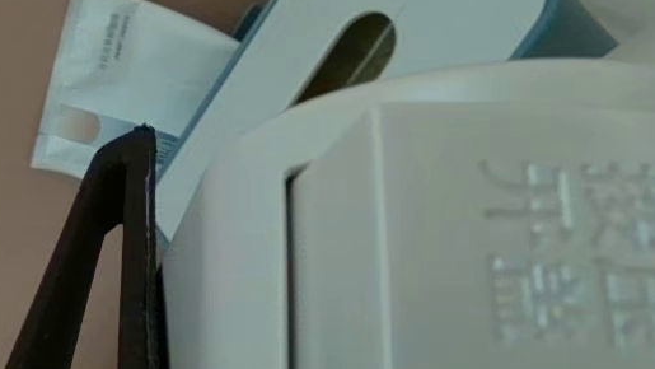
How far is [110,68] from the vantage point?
391 millimetres

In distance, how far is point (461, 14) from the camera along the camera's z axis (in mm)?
307

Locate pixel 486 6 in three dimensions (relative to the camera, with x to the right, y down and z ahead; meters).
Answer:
(0.052, -0.060, 0.301)

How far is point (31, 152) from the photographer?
0.408 m

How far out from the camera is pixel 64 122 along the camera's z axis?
1.315ft

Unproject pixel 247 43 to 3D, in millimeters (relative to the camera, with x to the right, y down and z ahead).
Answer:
(-37, -63, 374)

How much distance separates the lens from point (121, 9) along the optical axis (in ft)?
1.240

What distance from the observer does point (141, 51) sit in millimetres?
391

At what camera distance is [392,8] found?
328 mm

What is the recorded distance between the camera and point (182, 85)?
40.2 cm

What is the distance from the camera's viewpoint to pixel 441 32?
309mm
